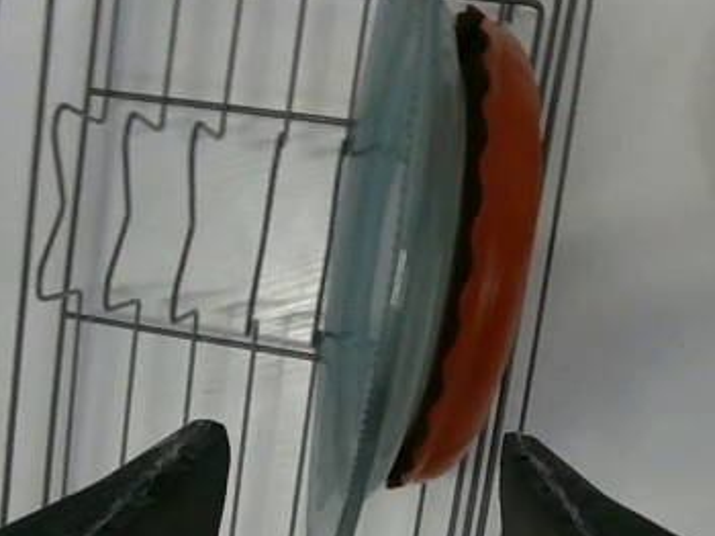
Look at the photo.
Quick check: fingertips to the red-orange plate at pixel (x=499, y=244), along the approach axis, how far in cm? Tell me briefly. Around 8.1 centimetres to go.
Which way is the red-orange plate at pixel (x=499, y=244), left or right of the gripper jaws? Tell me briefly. I'm going with right.
